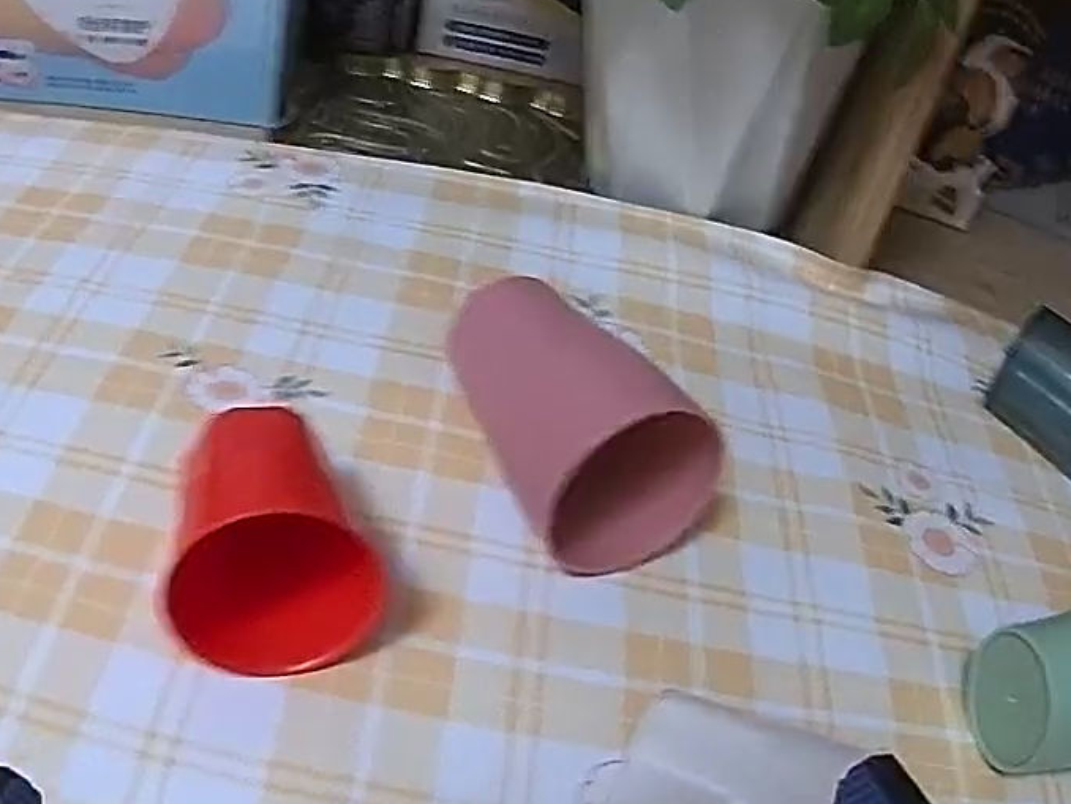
(1) How much length does the pink cup at pixel (566, 419) have?
Solution: 119 mm
(2) Teleop here, how wide is the pink cup at pixel (566, 419) so I can set the jaws?
Solution: 64 mm
(3) closer to camera: the rose pot or the pink cup at pixel (566, 419)?
Solution: The pink cup
